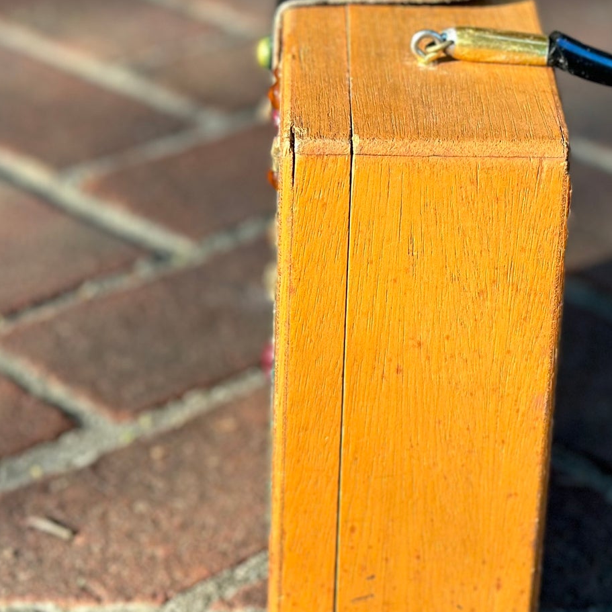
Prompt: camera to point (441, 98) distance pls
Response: 63.3 cm

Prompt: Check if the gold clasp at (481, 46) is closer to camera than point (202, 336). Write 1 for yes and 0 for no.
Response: 1

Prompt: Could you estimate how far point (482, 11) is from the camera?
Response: 69.9 cm

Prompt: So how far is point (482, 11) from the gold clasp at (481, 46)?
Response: 4.8 cm

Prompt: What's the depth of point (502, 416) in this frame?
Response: 64.2 cm

